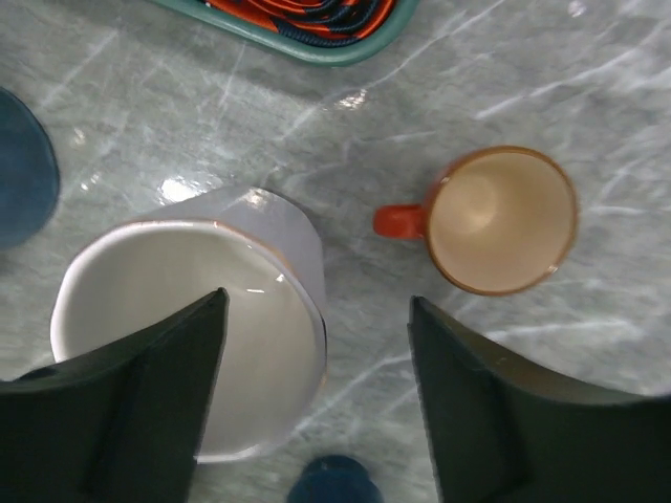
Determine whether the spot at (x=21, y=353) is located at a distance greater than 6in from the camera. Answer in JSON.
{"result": true}

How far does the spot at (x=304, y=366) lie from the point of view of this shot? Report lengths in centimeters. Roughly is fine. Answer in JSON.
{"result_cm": 13}

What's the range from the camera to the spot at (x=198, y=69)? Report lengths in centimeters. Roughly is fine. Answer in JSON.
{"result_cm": 20}

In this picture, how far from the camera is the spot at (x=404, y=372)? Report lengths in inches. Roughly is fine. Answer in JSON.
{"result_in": 10}

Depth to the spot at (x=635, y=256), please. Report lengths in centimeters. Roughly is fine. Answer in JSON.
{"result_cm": 23}

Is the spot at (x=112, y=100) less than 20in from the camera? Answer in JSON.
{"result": true}

